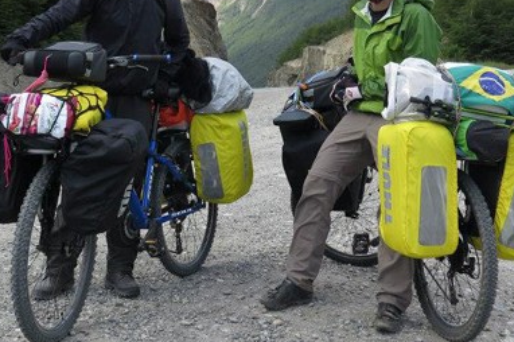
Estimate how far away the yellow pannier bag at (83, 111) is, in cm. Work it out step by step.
Edges: (41, 92), (107, 92)
Physical span: about 33.7 cm
Apparent span = 107 - 41 = 66 px
Focal length: about 630 px
Distance = focal length * physical span / apparent span = 630 * 33.7 / 66 = 321.7 cm
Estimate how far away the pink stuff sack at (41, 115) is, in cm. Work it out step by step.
Edges: (1, 116), (73, 122)
Physical span: about 35.0 cm
Apparent span = sqrt((73 - 1)^2 + (122 - 116)^2) = 72 px
Distance = focal length * physical span / apparent span = 630 * 35.0 / 72 = 306.2 cm
